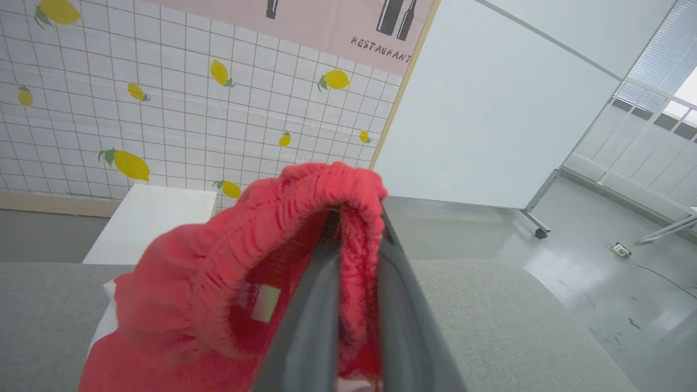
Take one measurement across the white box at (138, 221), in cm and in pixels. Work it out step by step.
Actual size ≈ 26.1 cm
Endpoints: (88, 252), (191, 190)
Size in pixels = √((191 − 88)² + (252 − 190)²) = 120 px
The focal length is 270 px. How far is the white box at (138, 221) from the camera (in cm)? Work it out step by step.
Depth = focal length × actual size ÷ size in pixels = 270 × 26.1 ÷ 120 = 58.7 cm
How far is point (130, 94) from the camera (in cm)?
57.2
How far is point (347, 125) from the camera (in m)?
0.735
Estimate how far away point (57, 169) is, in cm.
62.0
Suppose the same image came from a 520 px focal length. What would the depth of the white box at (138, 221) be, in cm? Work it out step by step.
Depth = focal length × actual size ÷ size in pixels = 520 × 26.1 ÷ 120 = 113.1 cm
